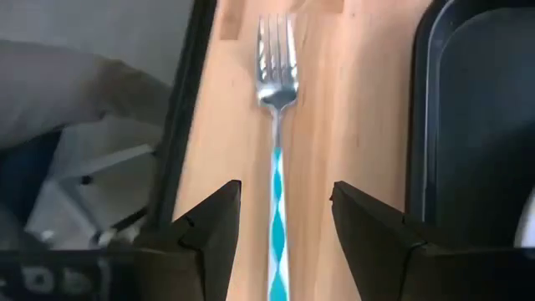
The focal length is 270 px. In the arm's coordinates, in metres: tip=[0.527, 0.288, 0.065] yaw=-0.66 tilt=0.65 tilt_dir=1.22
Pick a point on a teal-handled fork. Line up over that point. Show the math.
Teal-handled fork: at (277, 125)
Spot straight below the gripper: (305, 203)
Gap right in the image ≈ -0.017 m
Gap up in the image ≈ 0.049 m
Image right, in the arm's axes = (cos(yaw), sin(yaw)) = (cos(-0.66), sin(-0.66)) = (0.790, -0.613)
Image up, in the arm's axes = (-sin(yaw), cos(yaw)) = (0.613, 0.790)
Move = gap right · image right + gap up · image up = -0.017 · (0.790, -0.613) + 0.049 · (0.613, 0.790) = (0.017, 0.049) m
Goal = tip + move = (0.527, 0.288) + (0.017, 0.049) = (0.544, 0.337) m
Distance to move = √(0.017² + 0.049²) = 0.052 m
Lined up to begin with (within 0.02 m)? 0.052 ≥ 0.02, so no
